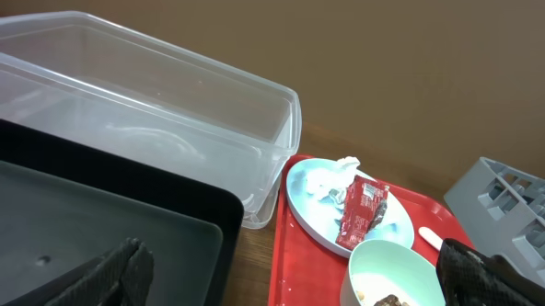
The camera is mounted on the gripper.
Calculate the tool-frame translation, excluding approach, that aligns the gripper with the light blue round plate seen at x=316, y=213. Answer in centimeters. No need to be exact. right 3, down 17
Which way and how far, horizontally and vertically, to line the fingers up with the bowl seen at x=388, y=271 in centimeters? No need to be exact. right 10, down 19
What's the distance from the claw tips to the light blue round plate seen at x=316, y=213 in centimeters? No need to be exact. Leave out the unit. 29
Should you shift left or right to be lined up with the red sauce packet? right
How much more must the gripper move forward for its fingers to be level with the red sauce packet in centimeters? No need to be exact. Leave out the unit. 26
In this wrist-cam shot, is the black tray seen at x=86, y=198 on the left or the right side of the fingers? left
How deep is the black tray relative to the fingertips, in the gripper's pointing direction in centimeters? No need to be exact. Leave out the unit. 16
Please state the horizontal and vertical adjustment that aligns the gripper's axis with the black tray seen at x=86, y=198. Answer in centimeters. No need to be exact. left 20, down 9
